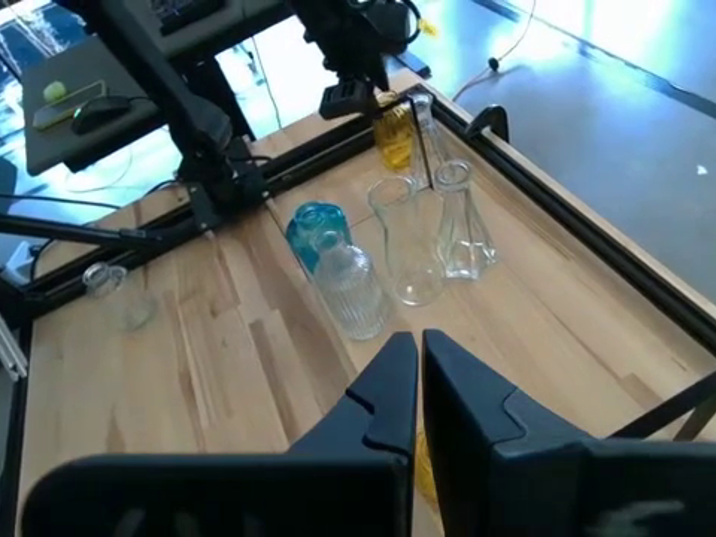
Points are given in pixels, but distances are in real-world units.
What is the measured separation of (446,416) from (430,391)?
0.010 m

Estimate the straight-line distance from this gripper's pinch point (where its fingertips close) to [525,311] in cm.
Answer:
45.4

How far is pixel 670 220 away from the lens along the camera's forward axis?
155.9 cm

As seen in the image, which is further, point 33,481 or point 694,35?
point 694,35

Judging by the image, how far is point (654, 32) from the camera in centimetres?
225.4

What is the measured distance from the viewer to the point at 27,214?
720mm

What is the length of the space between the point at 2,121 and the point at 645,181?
12.702 ft

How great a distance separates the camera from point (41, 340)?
72.4 centimetres

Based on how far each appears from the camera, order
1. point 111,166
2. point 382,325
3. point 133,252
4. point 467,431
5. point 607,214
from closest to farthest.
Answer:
point 467,431 → point 382,325 → point 133,252 → point 607,214 → point 111,166

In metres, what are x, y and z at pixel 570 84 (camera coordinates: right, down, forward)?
(0.975, -0.845, 2.179)

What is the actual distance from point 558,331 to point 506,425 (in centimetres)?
48.1

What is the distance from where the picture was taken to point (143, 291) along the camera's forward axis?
702mm

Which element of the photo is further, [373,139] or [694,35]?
[694,35]

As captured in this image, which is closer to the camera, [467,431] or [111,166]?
[467,431]

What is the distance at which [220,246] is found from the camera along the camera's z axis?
2.467ft

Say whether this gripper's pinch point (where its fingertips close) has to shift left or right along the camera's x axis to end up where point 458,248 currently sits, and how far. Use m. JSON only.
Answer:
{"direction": "right", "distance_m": 0.099}

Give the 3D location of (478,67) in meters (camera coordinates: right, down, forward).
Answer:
(0.624, -1.040, 2.481)

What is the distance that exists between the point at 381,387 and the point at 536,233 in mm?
569

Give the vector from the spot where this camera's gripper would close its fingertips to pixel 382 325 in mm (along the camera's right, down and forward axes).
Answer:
(13, 43, 406)

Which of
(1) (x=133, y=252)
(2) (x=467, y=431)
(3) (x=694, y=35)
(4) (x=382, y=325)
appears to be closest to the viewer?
(2) (x=467, y=431)

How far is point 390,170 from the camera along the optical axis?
0.754 m

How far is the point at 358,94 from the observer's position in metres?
0.546

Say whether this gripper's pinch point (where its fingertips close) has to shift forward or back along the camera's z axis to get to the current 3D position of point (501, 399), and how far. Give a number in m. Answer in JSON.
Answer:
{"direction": "back", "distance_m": 0.038}

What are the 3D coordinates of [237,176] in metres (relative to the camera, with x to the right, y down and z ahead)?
(-0.189, -0.145, 0.769)

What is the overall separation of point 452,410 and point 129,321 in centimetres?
68.8

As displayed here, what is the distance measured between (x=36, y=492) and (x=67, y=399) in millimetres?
716

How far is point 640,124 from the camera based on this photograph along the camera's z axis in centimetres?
188.2
